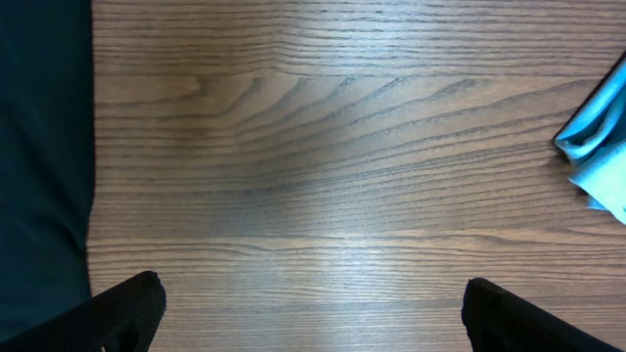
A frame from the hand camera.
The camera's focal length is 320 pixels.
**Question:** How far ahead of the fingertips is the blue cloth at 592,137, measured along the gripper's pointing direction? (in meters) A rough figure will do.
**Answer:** 0.15 meters.

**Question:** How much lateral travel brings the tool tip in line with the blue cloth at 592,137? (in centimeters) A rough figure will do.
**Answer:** Right 21 centimeters.

